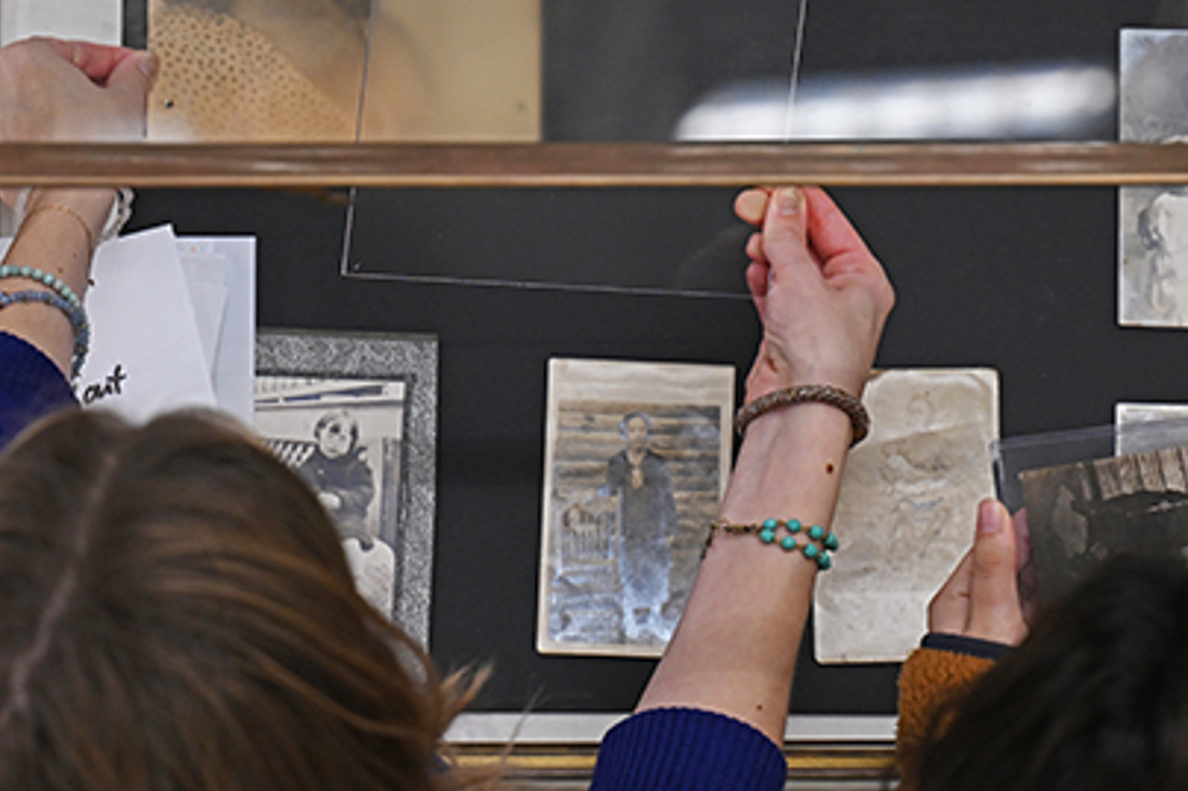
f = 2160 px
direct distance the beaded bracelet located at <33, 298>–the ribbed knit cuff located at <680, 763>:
382 mm
